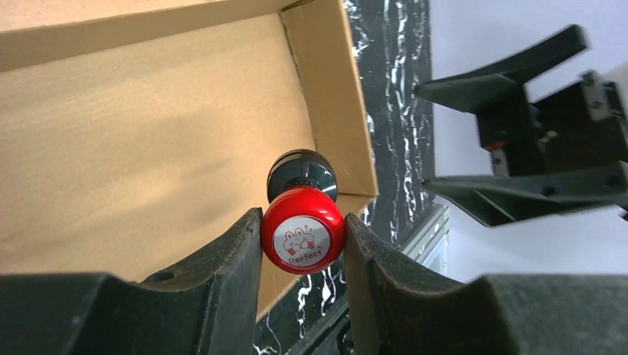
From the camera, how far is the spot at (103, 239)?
About 18.8cm.

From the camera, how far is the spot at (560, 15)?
About 44.3cm.

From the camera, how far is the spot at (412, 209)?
About 54.2cm.

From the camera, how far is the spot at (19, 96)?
About 15.5cm.

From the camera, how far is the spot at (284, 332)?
About 32.4cm.

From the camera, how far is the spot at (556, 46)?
About 24.2cm.

